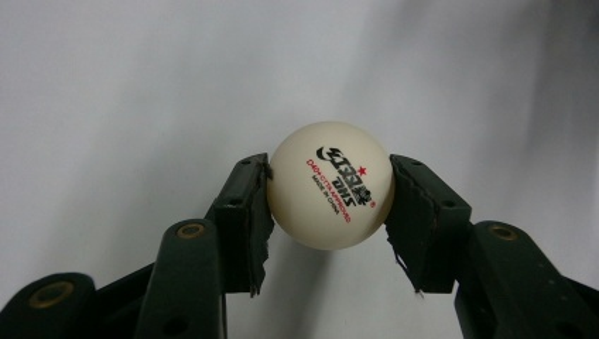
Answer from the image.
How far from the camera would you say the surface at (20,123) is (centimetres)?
Close to 13.8 centimetres.

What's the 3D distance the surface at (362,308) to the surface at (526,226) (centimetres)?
roughly 9.0 centimetres

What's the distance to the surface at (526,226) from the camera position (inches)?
5.8 inches from the camera.

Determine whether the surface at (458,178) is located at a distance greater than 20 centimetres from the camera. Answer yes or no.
No.

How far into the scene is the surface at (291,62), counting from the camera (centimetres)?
Close to 15.6 centimetres.

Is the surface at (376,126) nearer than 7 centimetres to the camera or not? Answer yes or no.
No.

